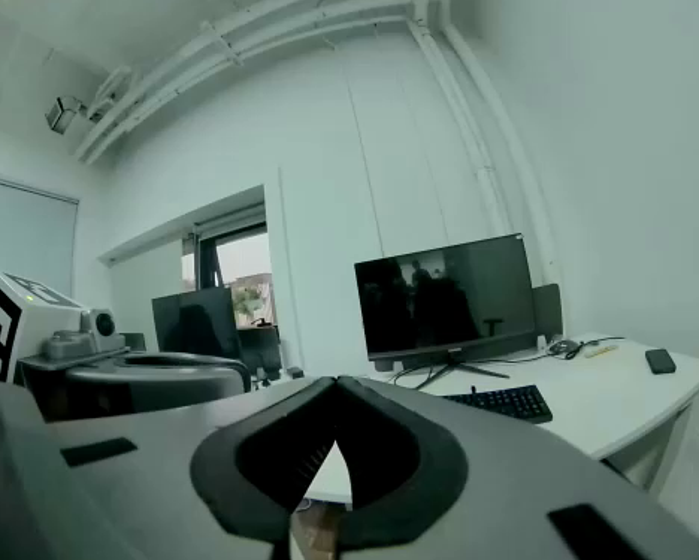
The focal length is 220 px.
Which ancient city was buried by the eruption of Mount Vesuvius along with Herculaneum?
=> Pompeii
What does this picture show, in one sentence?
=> It shows an office with monitors and a white desk, viewed past a closed dark gripper in the foreground.
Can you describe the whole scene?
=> This is a white-walled office seen from behind a dark gripper, with pipes running along the ceiling and down the wall. On the right, a white desk holds a dark monitor, a black keyboard and a few small items. On the left there is another monitor near an open window, along with some grey and white equipment.
Of the two, the keyboard at <504, 405> and the spot at <311, 357>, which is closest to the camera?
=> the keyboard at <504, 405>
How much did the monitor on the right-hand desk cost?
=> The photo doesn't show what it cost, so I can't tell.
